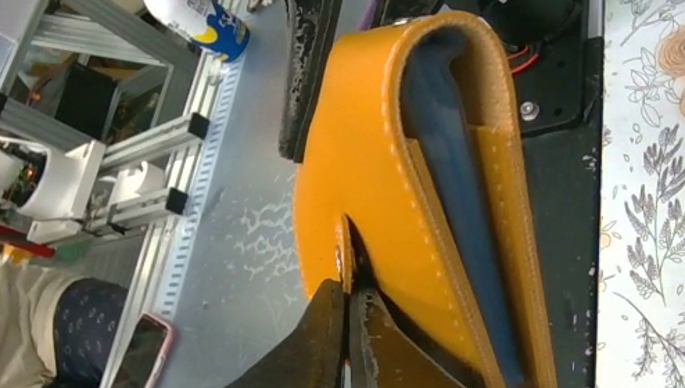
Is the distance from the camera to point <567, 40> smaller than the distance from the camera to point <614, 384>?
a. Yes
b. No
b
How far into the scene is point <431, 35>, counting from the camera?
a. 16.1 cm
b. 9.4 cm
b
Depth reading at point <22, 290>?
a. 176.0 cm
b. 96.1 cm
b
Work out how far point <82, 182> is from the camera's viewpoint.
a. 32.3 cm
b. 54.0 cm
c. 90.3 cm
c
